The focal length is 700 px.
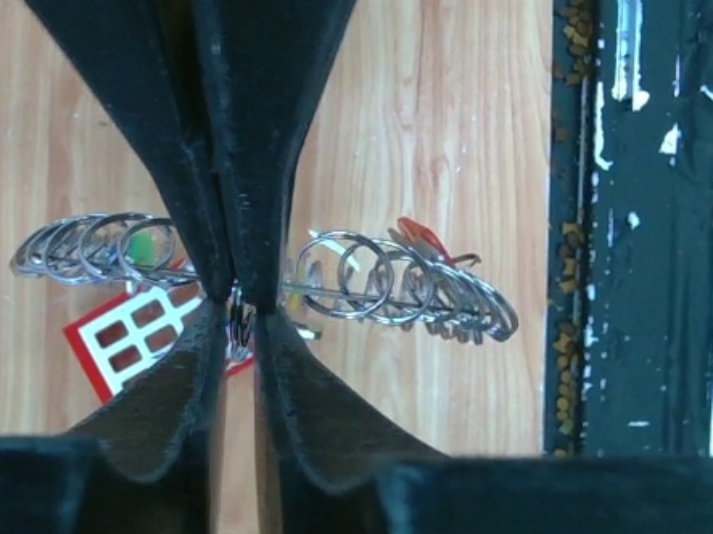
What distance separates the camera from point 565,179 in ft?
1.289

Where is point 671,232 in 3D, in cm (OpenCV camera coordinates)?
(16.0, -1.9, 38.5)

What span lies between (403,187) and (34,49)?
22.2 cm

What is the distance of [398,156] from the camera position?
37.8cm

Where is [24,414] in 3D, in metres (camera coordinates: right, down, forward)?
(-0.188, 0.084, 0.376)

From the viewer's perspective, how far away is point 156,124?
92 mm

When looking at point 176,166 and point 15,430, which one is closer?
point 176,166

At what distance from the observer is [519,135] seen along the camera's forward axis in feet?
1.244

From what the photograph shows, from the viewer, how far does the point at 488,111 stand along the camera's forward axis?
0.380m

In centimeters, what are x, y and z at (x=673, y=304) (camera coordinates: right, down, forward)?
(16.0, 1.9, 38.7)

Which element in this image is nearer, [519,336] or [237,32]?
[237,32]

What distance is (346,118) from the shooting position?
0.376 metres

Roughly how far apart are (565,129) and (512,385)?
0.458 feet

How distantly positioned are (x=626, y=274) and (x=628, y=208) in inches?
1.35

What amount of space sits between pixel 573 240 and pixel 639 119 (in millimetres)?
71

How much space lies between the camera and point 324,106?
37.6 centimetres

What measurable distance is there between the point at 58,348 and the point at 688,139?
35.4 centimetres

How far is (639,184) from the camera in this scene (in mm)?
384

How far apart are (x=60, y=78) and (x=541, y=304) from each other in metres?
0.291

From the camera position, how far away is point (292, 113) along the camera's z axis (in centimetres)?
9.2
